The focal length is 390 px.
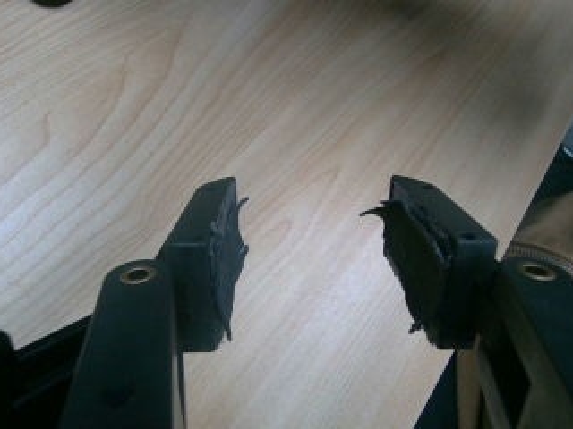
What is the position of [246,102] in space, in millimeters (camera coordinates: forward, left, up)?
(238, 25, 68)

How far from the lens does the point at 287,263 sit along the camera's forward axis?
21.8 centimetres

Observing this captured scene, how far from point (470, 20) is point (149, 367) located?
36.6 centimetres

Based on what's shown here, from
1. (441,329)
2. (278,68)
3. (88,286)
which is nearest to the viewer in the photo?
(441,329)

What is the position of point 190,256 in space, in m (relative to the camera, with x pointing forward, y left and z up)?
(0.080, 0.020, -0.009)

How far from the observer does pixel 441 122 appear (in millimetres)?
280

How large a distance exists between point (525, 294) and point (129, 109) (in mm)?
209

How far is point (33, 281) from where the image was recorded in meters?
0.180

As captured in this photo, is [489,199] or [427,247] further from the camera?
[489,199]

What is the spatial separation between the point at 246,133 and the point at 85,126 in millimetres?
87

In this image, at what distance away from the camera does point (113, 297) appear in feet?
0.226

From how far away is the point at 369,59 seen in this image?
276mm

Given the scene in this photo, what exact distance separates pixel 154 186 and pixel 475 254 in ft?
0.562

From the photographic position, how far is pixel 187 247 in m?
0.079

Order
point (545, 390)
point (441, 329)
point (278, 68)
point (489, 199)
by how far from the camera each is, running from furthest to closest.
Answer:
point (489, 199)
point (278, 68)
point (441, 329)
point (545, 390)

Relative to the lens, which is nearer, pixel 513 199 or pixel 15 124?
pixel 15 124

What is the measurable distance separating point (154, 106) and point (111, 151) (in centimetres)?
3.6

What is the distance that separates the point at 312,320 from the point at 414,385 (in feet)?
0.232

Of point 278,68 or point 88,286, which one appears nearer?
point 88,286

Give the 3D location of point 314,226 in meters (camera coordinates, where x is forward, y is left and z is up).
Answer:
(0.229, -0.016, -0.007)

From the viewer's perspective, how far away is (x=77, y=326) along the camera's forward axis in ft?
0.241

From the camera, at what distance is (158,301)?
68mm

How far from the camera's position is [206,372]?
0.626 ft
